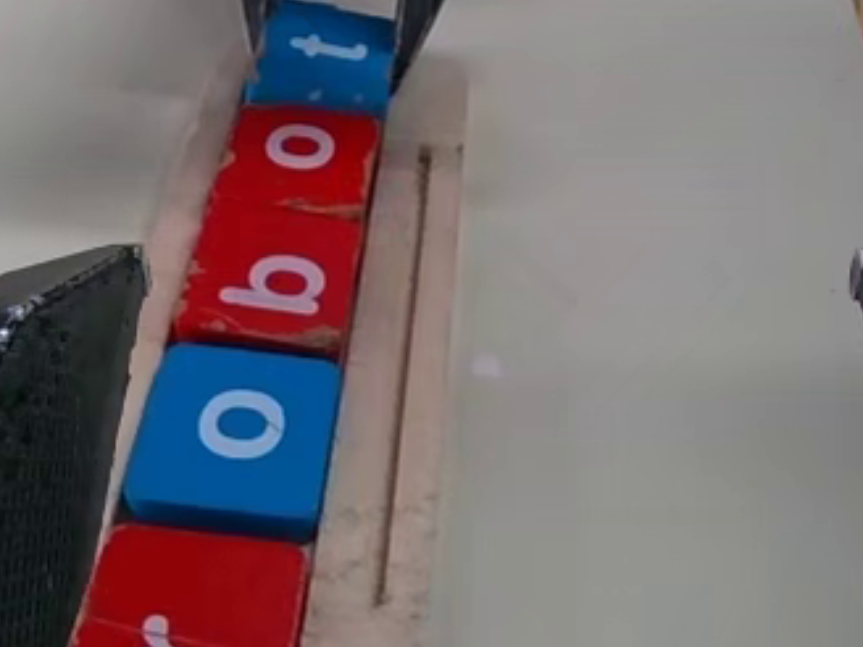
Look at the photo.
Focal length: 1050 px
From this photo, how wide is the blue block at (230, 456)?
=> It measures about 1.3 in.
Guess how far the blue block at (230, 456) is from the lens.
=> The blue block at (230, 456) sits about 6.7 in away.
